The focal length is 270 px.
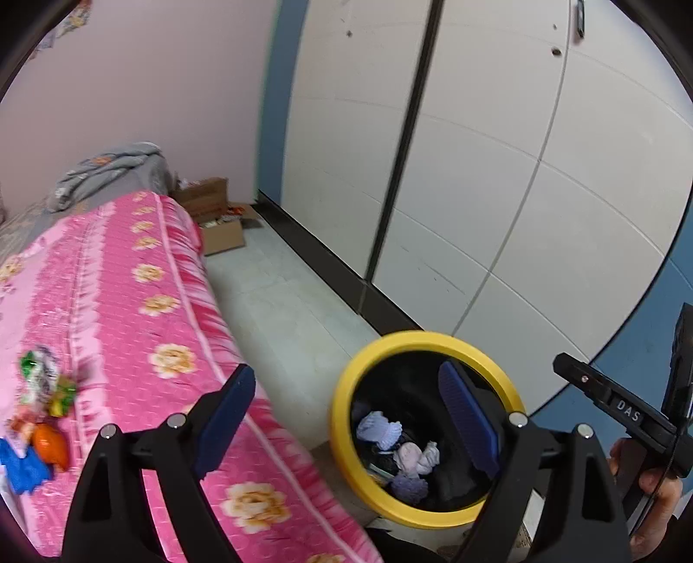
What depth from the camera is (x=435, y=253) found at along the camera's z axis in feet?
2.418

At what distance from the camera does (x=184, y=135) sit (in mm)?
1100

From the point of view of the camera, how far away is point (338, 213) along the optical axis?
3.399 feet

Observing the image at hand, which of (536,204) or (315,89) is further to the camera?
(315,89)

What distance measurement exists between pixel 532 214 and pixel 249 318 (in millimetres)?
1032

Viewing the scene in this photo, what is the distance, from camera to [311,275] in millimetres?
1321

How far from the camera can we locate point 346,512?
198mm

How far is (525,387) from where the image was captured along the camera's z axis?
595 millimetres

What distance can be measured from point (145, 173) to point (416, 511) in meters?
1.234

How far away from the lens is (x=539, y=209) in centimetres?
45.6

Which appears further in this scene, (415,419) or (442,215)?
(442,215)

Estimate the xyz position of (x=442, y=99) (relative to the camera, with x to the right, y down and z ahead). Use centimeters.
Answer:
(25.2, -51.6, 53.0)

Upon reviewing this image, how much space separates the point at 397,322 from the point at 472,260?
15.85 inches

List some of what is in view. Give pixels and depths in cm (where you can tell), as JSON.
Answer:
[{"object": "blue crumpled plastic scrap", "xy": [22, 470]}, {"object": "pale tiled floor", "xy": [277, 299], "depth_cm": 115.1}, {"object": "green-and-white crinkled foil wrapper", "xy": [39, 373]}, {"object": "pink floral quilt", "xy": [130, 303], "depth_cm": 26.1}]

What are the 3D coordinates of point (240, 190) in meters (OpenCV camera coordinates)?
(-0.704, -0.691, 1.563)

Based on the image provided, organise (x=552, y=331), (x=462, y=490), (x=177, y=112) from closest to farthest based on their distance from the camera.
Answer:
(x=462, y=490) < (x=552, y=331) < (x=177, y=112)

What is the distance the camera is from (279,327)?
3.395 ft

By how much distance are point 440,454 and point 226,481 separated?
408mm
